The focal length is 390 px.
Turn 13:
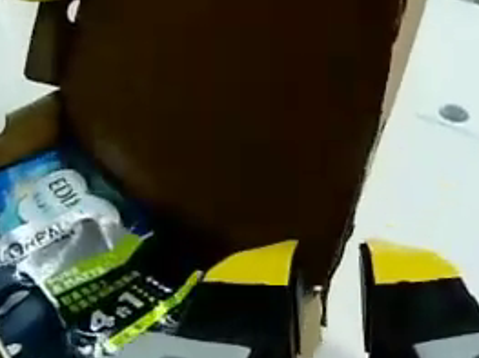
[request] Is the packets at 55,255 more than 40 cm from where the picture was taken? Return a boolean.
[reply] False
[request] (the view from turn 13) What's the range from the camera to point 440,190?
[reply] 32.5 cm
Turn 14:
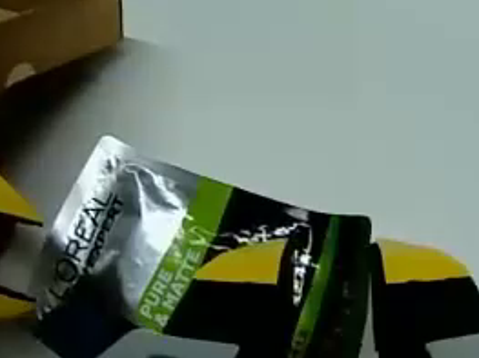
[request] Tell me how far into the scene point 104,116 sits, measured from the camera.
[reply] 22.5 cm
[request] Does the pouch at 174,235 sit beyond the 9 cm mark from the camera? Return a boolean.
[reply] True
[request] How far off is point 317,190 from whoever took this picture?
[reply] 16.6 cm
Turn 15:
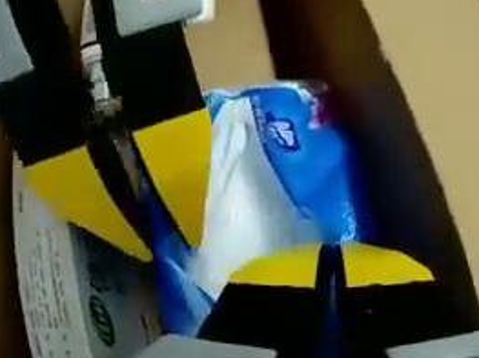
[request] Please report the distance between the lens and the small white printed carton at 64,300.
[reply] 12.3 cm
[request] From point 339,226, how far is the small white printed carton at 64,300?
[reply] 10.5 cm
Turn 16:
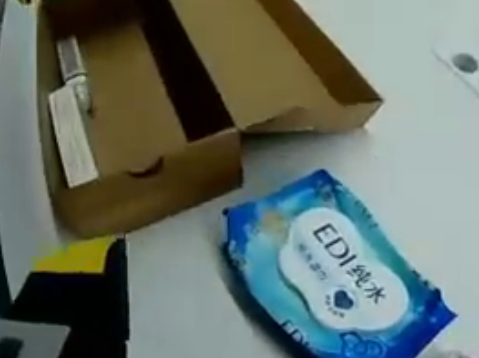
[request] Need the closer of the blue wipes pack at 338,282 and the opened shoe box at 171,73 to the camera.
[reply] The blue wipes pack
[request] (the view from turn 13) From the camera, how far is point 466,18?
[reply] 67.2 cm
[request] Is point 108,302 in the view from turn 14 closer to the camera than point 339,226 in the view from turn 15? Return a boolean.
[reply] False
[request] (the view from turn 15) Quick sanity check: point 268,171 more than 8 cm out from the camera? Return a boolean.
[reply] True
